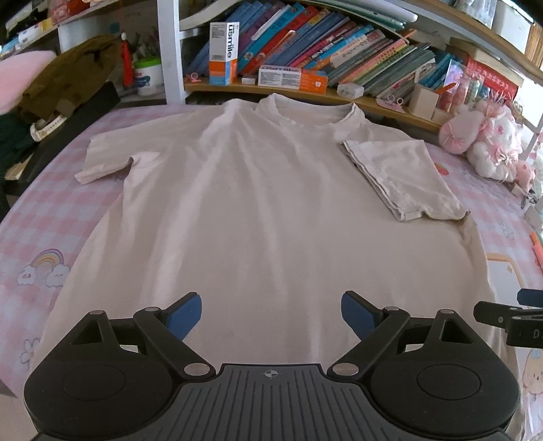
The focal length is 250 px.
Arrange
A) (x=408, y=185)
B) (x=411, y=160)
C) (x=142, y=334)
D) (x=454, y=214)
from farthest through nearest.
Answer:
(x=411, y=160)
(x=408, y=185)
(x=454, y=214)
(x=142, y=334)

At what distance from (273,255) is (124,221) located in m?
0.171

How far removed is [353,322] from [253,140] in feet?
1.085

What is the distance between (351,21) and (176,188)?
0.487 meters

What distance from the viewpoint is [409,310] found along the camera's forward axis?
210mm

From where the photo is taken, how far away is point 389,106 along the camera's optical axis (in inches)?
18.77

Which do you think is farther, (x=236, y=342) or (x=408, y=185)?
(x=408, y=185)

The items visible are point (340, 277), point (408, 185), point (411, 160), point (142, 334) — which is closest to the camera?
point (142, 334)

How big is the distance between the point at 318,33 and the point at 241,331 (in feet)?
1.858

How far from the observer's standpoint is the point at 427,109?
449 millimetres

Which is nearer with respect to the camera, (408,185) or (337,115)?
(408,185)

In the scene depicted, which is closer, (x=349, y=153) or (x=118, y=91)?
(x=349, y=153)

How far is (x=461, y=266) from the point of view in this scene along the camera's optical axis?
246mm

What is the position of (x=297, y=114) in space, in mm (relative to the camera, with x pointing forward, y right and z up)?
(450, 48, 230)

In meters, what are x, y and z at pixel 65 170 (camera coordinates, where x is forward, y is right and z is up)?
(0.324, -0.362, 0.111)

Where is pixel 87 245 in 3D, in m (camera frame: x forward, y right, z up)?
(0.227, -0.205, -0.013)

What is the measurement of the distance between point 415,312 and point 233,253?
187 millimetres

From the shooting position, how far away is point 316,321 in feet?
0.664

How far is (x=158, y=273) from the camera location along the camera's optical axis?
217mm

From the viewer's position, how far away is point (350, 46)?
16.62 inches

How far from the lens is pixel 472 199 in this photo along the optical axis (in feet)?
1.148

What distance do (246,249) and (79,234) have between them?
0.687 ft

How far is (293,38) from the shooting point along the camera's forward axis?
429mm
